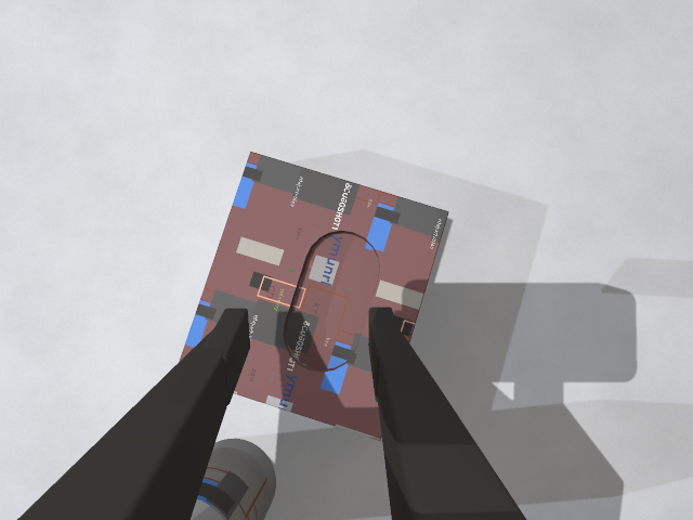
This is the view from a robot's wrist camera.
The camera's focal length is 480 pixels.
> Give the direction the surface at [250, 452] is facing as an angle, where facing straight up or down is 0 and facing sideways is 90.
Approx. 90°.
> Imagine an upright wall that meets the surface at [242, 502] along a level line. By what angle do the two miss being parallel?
Approx. 0°.
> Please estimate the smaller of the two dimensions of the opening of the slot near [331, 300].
Approx. 34 millimetres.
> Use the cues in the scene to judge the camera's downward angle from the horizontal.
Approx. 84°.
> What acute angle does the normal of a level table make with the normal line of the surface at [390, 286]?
Approx. 0°.
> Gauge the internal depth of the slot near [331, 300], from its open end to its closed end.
Approx. 9 millimetres.
